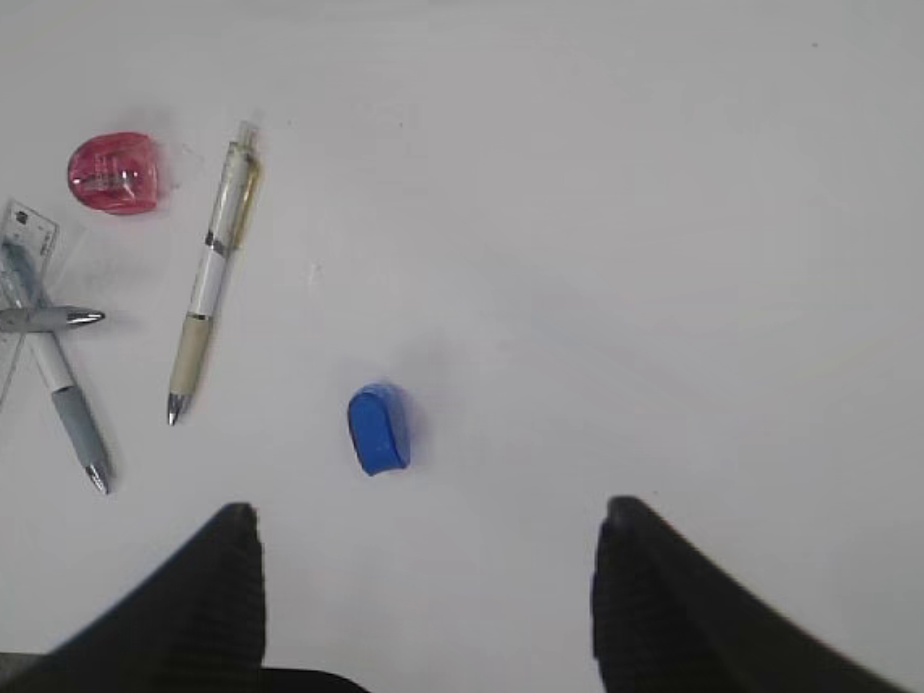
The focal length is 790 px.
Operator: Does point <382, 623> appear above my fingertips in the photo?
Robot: Nope
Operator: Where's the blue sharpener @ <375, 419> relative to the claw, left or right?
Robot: Left
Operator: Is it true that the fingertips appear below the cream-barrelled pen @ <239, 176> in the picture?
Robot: Yep
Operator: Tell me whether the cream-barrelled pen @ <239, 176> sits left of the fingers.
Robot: Yep
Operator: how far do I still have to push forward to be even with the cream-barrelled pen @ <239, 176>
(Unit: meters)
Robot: About 0.280 meters
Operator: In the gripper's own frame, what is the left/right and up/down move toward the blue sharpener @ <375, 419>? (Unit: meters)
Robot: Left by 0.017 meters, down by 0.091 meters
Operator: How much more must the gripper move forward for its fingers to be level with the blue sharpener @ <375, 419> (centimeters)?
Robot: About 19.9 centimeters
